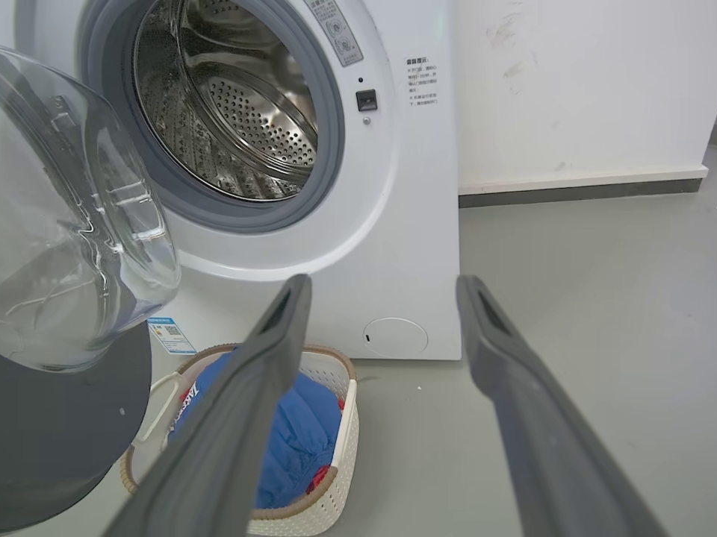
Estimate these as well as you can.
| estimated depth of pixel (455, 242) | 496 millimetres |
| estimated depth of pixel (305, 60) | 402 millimetres |
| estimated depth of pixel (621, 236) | 883 millimetres |
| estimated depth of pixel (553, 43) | 815 millimetres |
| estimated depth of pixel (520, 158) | 992 millimetres |
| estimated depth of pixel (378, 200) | 490 millimetres |
